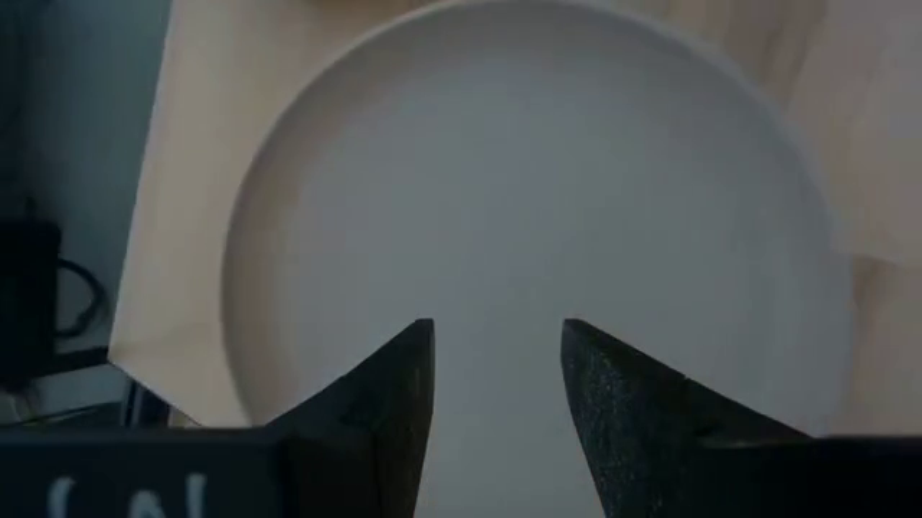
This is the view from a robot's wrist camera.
How much further along its pointing direction must the tool tip go to reach the level of the grey plate at (533, 187)?
9.6 centimetres in the pointing direction.

how much do we translate the arm in the plane normal to the approach direction to target the grey plate at (533, 187)
Just 1.8 centimetres right and 1.9 centimetres up.

